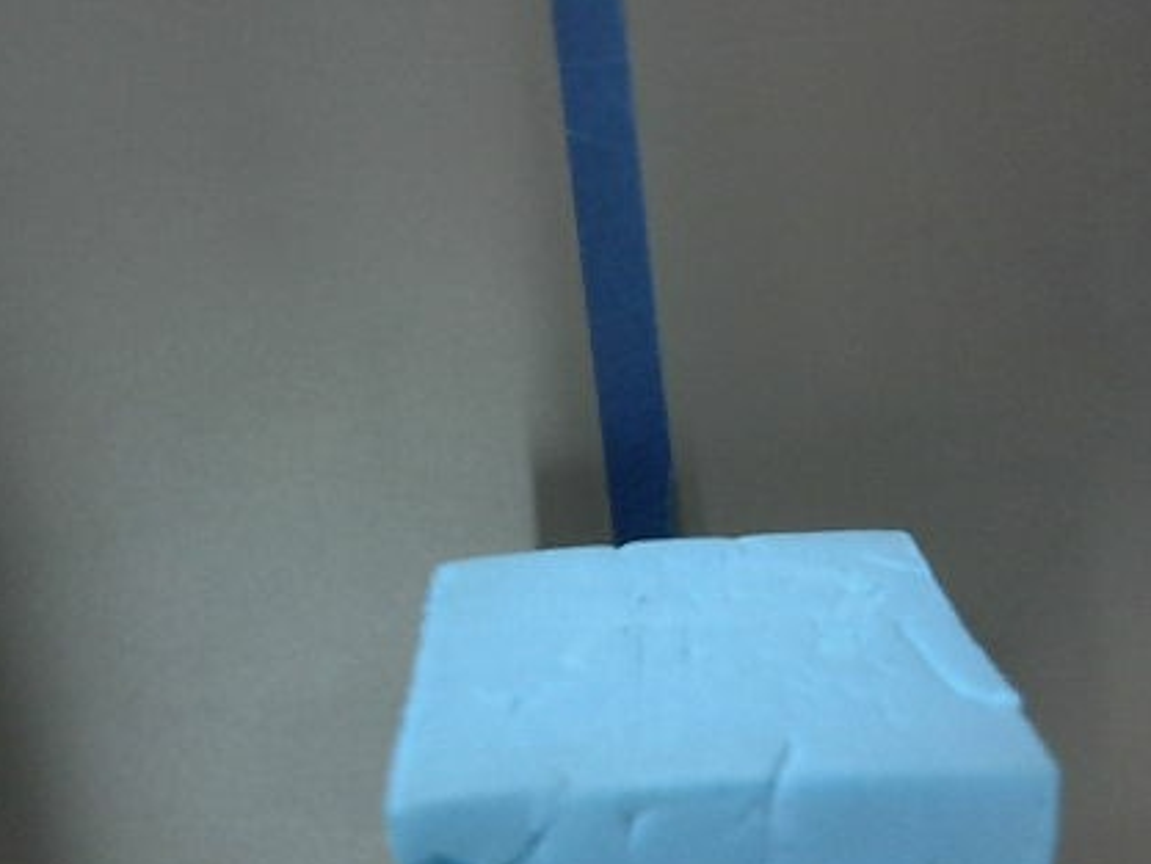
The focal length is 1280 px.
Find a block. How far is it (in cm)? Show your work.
Location: (721, 790)
Opposite edges: (390, 828), (1055, 828)
Span in the image = 1055 - 390 = 665 px
Physical span ~ 5.7 cm
Distance = focal length * physical span / span in the image = 1280 * 5.7 / 665 = 11.0 cm
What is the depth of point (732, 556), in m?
0.16
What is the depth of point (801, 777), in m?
0.11
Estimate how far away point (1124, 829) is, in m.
0.20
